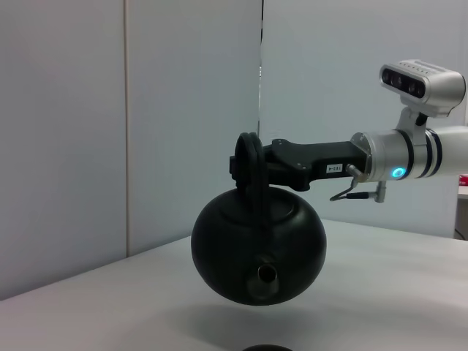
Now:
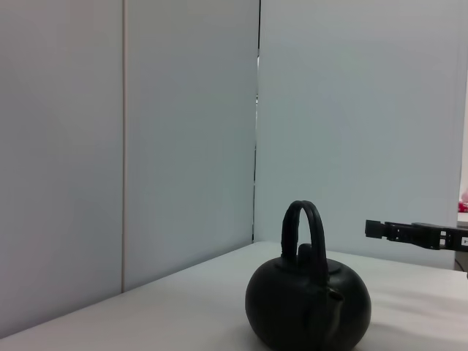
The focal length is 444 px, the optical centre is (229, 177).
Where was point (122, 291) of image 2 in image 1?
[127, 255]
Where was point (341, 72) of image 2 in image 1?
[346, 41]
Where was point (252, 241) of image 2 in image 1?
hidden
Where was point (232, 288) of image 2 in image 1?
hidden
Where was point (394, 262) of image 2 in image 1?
[394, 231]
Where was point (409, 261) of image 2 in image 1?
[409, 230]
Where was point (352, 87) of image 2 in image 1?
[356, 56]
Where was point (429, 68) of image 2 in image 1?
[434, 37]
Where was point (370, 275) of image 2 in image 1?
[369, 242]
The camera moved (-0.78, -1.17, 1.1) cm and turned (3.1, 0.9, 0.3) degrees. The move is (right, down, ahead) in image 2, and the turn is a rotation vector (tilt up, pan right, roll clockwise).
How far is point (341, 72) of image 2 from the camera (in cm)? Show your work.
Match in image 1: (346, 41)
Lens distortion: small
Without the rotation = (346, 41) rotated by (-3.1, -0.9, -0.3) degrees = (336, 67)
Shift in x = 336 - 341 = -5 px, too small to triangulate
Depth by eye ≈ 89.4 cm
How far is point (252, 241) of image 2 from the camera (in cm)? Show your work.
Match in image 1: hidden, so can't triangulate
Depth by eye ≈ 102.6 cm
